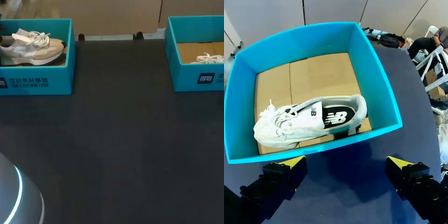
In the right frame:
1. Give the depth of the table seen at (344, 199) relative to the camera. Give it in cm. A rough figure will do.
About 25 centimetres.
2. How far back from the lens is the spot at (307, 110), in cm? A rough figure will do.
Looks like 21 centimetres.
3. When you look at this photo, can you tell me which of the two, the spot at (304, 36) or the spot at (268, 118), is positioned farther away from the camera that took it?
That's the spot at (304, 36).
